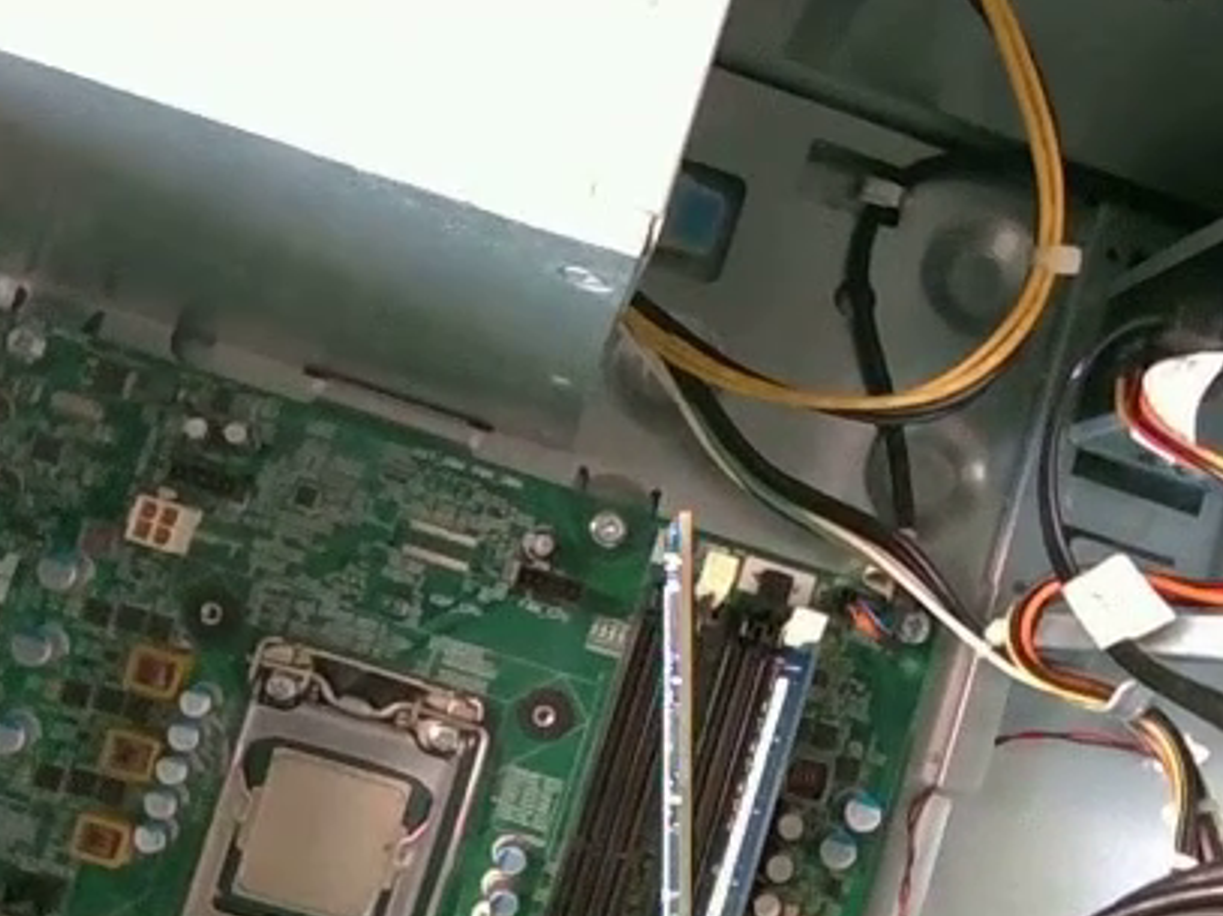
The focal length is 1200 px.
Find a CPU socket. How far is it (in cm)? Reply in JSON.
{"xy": [341, 824], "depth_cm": 25.2}
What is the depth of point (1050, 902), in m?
0.29
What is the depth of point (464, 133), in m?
0.12
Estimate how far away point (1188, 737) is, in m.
0.27
